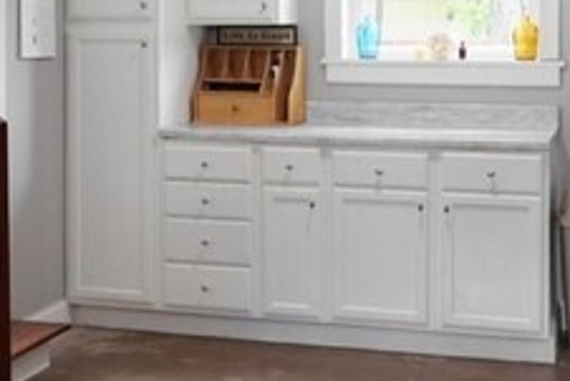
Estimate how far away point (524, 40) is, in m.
4.922
